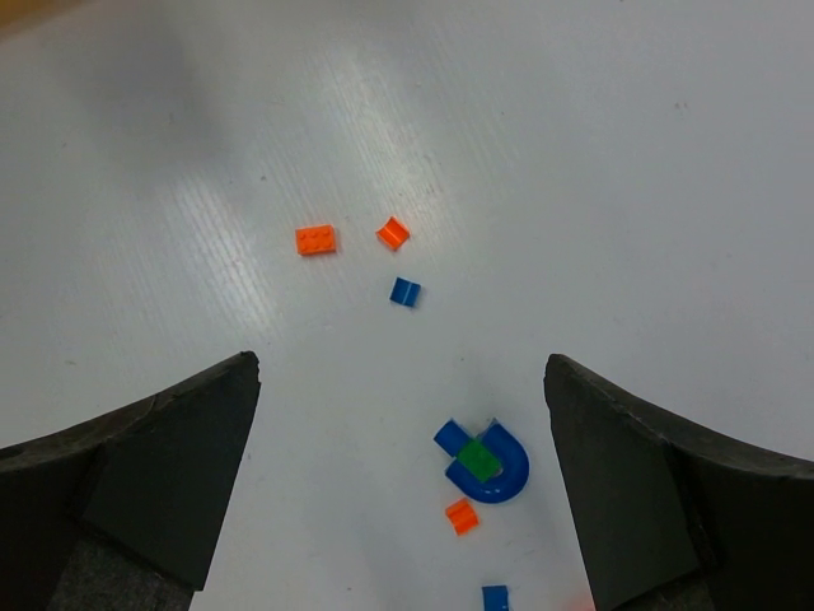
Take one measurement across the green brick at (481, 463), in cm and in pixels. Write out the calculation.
Physical size ~ 2.3 cm
Edges: (464, 446), (492, 474)
Size in the image = sqrt((492 - 464)**2 + (474 - 446)**2) = 40 px
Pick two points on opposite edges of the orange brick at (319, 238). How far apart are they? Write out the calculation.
Physical size ~ 2.5 cm
Edges: (296, 242), (334, 237)
Size in the image = sqrt((334 - 296)**2 + (242 - 237)**2) = 38 px
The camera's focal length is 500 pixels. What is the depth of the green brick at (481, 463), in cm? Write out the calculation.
Distance = focal length * physical size / size in the image = 500 * 2.3 / 40 = 28.8 cm
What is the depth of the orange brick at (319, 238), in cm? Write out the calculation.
Distance = focal length * physical size / size in the image = 500 * 2.5 / 38 = 32.9 cm
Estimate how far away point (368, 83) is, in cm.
33.5
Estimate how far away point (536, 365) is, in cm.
32.2
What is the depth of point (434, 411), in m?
0.32
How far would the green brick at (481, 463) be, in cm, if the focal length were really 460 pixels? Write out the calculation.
Distance = focal length * physical size / size in the image = 460 * 2.3 / 40 = 26.4 cm
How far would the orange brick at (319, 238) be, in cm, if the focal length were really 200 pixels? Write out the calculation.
Distance = focal length * physical size / size in the image = 200 * 2.5 / 38 = 13.2 cm
